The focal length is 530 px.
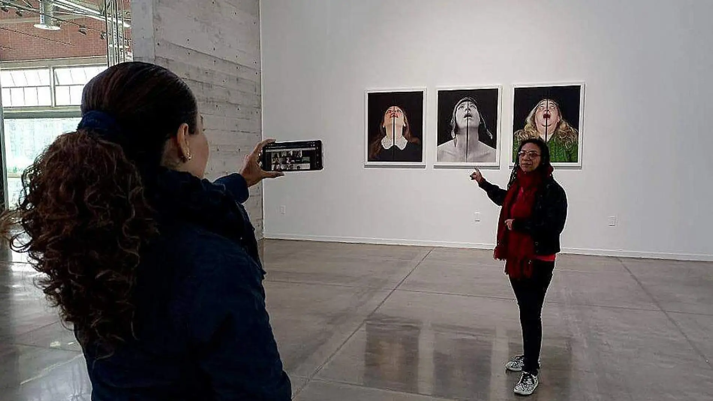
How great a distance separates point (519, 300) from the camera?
131 inches

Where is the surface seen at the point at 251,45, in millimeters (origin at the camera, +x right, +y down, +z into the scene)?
(-1732, -2566, 8742)

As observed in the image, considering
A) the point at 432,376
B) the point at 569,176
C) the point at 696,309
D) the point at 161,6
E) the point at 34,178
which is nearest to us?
the point at 34,178

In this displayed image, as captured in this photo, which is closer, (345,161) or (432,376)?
(432,376)

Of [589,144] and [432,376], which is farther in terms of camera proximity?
[589,144]

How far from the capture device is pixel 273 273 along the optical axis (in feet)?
21.9

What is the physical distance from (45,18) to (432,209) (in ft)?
32.3

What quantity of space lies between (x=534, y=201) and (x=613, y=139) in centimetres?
518

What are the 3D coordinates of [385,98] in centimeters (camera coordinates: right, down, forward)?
(46, -165, 852)

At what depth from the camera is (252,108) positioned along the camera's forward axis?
8789 millimetres

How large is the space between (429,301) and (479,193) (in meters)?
3.26

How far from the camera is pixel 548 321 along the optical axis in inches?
186

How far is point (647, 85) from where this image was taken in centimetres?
741

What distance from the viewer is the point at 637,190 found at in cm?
757

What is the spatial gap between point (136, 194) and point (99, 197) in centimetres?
5

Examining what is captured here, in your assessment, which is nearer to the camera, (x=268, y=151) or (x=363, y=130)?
(x=268, y=151)

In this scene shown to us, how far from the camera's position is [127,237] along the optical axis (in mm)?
834

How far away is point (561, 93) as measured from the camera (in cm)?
769

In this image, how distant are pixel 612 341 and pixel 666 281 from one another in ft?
8.70

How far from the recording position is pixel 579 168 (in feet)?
25.4

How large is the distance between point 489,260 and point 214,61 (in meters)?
4.86

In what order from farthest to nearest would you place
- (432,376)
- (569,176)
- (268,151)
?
1. (569,176)
2. (432,376)
3. (268,151)

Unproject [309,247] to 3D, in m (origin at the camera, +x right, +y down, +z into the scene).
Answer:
(-0.75, 0.76, 8.46)
